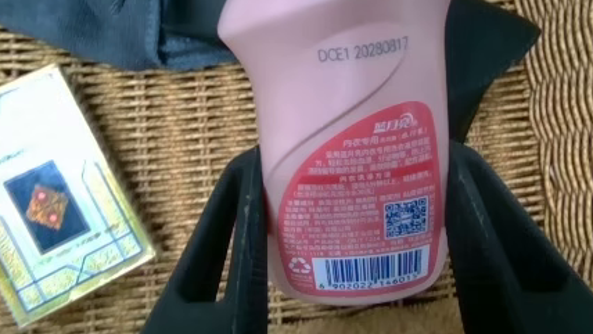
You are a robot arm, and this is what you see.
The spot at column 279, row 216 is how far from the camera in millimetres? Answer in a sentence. The range from the camera to the spot at column 279, row 216 is 104 millimetres.
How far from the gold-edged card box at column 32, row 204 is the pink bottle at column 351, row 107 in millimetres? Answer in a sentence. The actual distance between the pink bottle at column 351, row 107 and the gold-edged card box at column 32, row 204 is close to 163 millimetres.
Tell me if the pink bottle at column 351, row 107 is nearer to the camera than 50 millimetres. no
